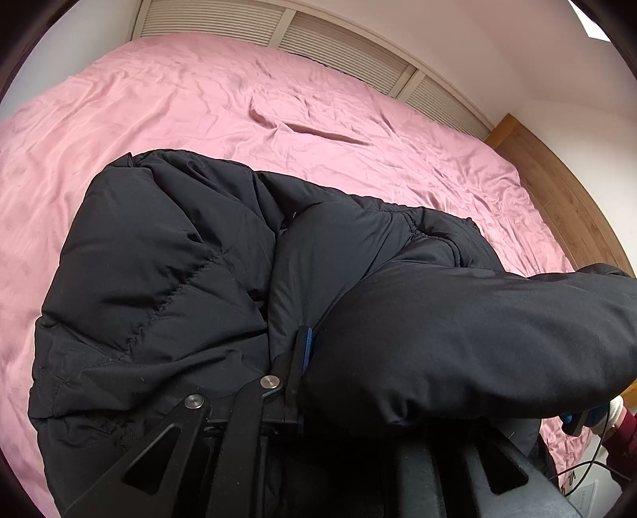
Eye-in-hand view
1. Looking at this photo, what's the depth of the black puffer jacket at <159, 279>?
3.7 inches
2. How far is the pink bedsheet at <278, 111> away from the spot at <281, 65>?
16.2 inches
3. Estimate the camera's range to the spot at <467, 140>.
35.0 inches
4. Checking: how far is the spot at <265, 401> from the black puffer jacket at <159, 279>?
2.9 inches
